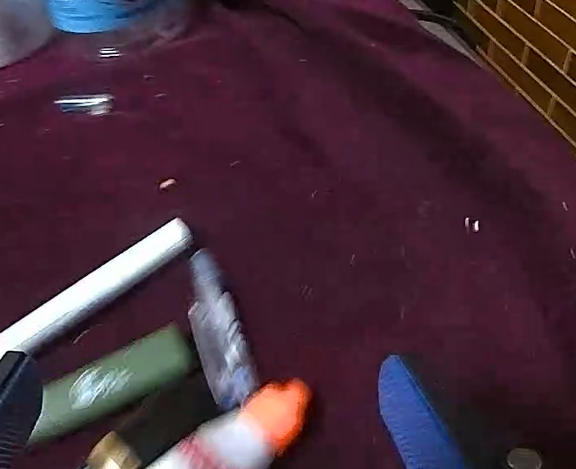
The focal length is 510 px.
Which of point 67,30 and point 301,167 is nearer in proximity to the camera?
point 301,167

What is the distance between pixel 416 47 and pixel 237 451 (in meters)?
0.22

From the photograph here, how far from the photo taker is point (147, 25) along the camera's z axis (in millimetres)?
284

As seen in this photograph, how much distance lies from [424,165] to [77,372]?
0.586 ft

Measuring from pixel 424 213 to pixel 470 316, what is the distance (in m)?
0.05

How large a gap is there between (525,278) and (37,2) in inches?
13.15

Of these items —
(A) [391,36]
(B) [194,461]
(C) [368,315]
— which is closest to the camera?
(B) [194,461]

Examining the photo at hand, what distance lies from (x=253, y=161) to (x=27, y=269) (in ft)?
0.39

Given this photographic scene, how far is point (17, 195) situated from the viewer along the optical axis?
235 mm

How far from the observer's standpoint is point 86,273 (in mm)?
205

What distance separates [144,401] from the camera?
167 mm

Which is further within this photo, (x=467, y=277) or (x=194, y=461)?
(x=467, y=277)

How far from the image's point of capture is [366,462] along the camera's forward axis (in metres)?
0.16

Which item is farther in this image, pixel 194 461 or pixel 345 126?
pixel 345 126

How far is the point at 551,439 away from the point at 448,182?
0.12 metres

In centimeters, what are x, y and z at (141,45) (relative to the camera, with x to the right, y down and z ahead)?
(-9.0, -12.0, 29.4)

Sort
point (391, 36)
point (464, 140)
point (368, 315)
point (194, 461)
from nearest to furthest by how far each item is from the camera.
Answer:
point (194, 461)
point (368, 315)
point (464, 140)
point (391, 36)

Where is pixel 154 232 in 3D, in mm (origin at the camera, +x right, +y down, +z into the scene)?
(-58, -1, 214)

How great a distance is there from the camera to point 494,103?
22.9cm

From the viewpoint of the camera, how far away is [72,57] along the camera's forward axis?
1.004 feet

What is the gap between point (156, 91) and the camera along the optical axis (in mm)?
276

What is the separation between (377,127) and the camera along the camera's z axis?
0.25 m

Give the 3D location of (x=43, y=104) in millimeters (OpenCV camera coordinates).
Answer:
(-149, -80, 277)
